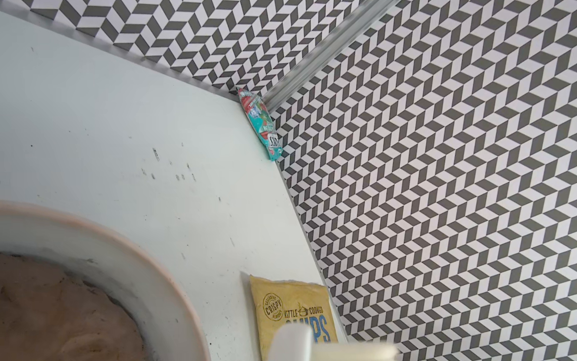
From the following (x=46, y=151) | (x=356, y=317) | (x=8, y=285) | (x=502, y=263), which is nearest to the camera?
(x=8, y=285)

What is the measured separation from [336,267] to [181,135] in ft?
1.532

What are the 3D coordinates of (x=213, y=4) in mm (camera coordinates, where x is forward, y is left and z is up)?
(547, 123, 273)

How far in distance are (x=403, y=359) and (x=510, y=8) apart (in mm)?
719

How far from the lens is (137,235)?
0.402 m

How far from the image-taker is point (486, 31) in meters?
0.581

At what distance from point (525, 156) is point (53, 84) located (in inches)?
30.39

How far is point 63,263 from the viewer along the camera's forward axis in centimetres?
21.1

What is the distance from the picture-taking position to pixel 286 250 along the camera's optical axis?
2.149ft

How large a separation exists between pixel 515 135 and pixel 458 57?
184mm

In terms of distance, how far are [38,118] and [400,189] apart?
629 mm

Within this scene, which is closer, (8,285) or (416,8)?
(8,285)

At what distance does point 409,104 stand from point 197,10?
446mm

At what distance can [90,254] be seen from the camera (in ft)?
0.678

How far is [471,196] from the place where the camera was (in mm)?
583

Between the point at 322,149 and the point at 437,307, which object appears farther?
the point at 322,149

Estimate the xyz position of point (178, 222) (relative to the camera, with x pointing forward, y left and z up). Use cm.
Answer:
(46.3, 17.0, -6.5)

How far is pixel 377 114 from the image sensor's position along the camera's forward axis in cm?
69.0

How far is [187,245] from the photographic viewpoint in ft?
1.487

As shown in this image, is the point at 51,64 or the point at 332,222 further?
the point at 332,222

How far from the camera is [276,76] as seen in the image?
78.7cm

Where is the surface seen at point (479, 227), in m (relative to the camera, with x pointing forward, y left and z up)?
(0.572, -0.397, -0.092)

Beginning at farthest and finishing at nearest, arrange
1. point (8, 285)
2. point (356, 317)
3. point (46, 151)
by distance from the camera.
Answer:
point (356, 317)
point (46, 151)
point (8, 285)
